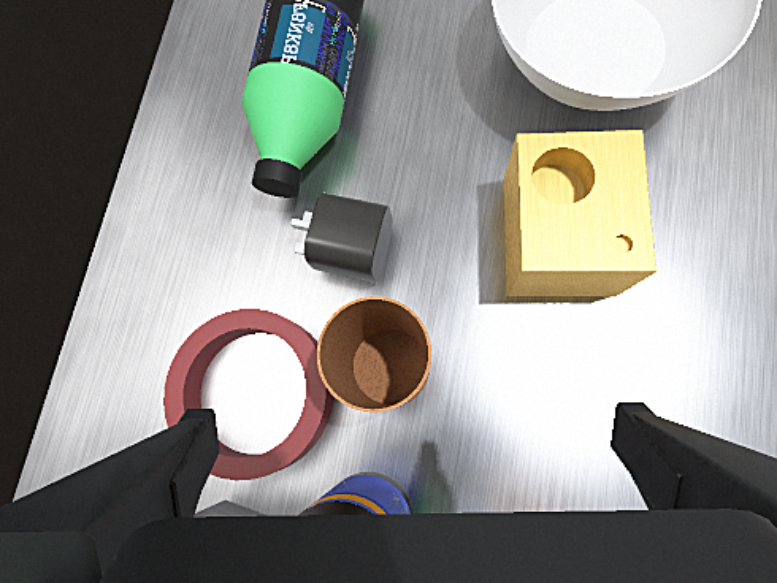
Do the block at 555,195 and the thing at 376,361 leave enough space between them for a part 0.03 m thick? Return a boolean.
true
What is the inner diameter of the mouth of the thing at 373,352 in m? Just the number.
0.05
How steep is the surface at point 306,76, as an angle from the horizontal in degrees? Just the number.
29
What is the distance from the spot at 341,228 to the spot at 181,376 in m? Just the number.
0.13
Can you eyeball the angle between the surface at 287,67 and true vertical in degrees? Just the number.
83
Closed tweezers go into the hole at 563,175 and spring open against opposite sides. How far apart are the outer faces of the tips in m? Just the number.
0.03
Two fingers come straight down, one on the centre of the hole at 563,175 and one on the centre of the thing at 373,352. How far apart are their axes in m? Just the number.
0.14
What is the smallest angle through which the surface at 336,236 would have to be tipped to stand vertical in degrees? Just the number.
88
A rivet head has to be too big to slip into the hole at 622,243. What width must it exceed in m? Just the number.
0.01
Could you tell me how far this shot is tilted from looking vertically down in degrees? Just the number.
13
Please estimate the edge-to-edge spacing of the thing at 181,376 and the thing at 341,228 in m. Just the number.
0.04
